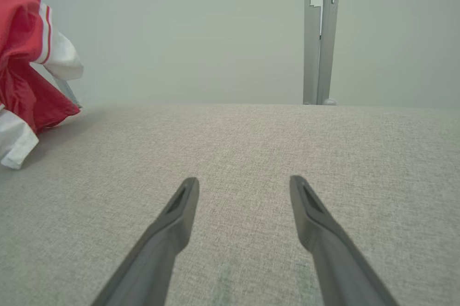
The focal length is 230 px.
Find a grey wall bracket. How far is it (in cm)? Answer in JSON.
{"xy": [319, 37], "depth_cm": 55.2}
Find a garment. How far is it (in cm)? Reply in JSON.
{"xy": [2, 104], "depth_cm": 28.1}
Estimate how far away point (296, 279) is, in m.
0.136
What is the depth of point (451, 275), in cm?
12.4
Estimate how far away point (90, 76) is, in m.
0.899
